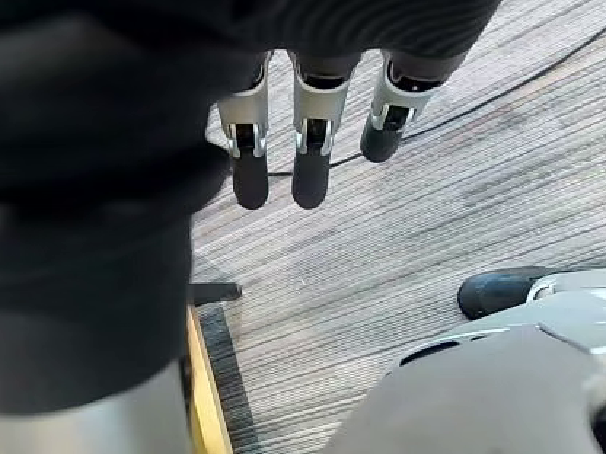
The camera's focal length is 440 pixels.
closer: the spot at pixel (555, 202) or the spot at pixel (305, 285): The spot at pixel (555, 202).
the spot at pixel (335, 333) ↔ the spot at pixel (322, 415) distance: 11 cm.
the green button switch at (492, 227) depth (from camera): No green button switch in this image.
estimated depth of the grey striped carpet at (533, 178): 51 cm.
